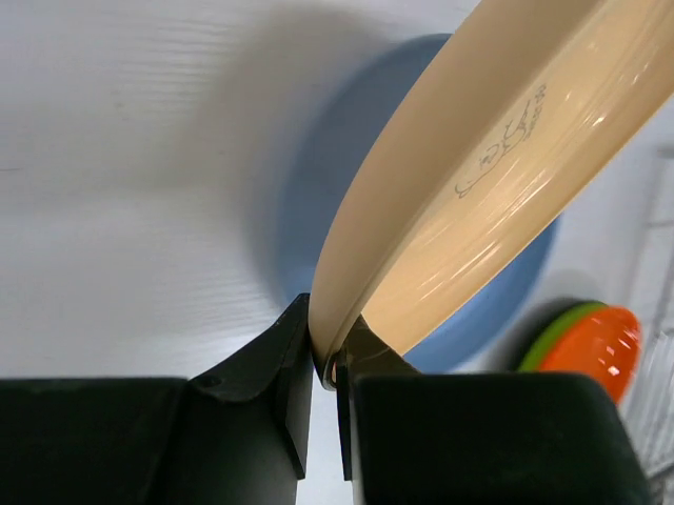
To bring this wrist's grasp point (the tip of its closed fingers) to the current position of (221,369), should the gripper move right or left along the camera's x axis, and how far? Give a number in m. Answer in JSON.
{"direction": "left", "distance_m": 0.017}

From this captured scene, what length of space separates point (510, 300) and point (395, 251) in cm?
22.8

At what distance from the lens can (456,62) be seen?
0.254 feet

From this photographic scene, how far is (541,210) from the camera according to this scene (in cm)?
22.3

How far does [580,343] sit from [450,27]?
0.905 ft

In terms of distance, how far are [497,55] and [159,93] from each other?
150 millimetres

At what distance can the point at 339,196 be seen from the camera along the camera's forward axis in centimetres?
22.7

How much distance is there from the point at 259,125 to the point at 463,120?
14.3cm

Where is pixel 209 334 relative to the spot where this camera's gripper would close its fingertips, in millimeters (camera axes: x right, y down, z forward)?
(-63, 23, 65)

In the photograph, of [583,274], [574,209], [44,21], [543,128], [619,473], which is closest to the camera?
[619,473]

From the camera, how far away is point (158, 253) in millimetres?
192

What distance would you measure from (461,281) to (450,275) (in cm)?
1.0

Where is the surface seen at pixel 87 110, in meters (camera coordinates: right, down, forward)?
(-0.101, -0.059, 0.164)

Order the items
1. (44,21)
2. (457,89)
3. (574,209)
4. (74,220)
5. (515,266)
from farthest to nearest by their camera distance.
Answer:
(574,209) → (515,266) → (74,220) → (44,21) → (457,89)

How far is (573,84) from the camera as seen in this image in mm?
183

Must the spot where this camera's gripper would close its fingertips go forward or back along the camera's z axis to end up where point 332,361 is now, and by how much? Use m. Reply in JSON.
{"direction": "back", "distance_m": 0.047}

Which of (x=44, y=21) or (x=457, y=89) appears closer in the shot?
(x=457, y=89)

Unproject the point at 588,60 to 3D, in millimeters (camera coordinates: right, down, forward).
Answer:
(106, -84, 173)

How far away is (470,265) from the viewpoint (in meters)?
0.218

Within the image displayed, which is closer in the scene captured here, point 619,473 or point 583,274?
point 619,473

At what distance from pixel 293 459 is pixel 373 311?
0.125 metres

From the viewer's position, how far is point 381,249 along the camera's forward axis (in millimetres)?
83

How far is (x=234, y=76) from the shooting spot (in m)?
0.185

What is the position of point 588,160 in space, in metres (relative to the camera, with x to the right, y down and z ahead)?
(0.128, -0.051, 0.211)

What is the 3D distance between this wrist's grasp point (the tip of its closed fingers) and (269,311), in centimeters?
8.6

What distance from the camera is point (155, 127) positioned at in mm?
177

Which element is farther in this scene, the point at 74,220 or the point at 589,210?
the point at 589,210
